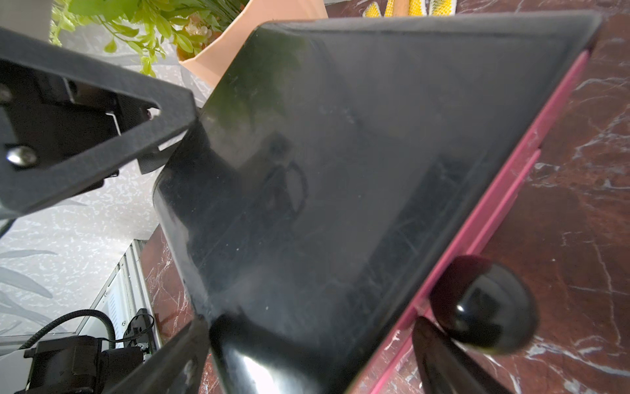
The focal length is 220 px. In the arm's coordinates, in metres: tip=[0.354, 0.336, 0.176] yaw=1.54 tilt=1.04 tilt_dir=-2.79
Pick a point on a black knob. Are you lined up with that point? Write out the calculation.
Black knob: at (482, 301)
Where the gripper would land if lowered vertically: (309, 325)
Error right in the image ~ 0.063 m
Error up in the image ~ 0.008 m
Image right, in the arm's axes = (cos(yaw), sin(yaw)) = (cos(1.54), sin(1.54)) = (0.031, 1.000)
Image up, in the arm's axes = (-sin(yaw), cos(yaw)) = (-1.000, 0.031)
Move = error right * image right + error up * image up = 0.063 * (0.031, 1.000) + 0.008 * (-1.000, 0.031) = (-0.006, 0.063) m
Goal = tip + move = (0.354, 0.336) + (-0.006, 0.063) = (0.348, 0.399) m
Length of the move = sqrt((-0.006)**2 + 0.063**2) = 0.063 m
Lined up (within 0.02 m)? 0.063 >= 0.02, so no
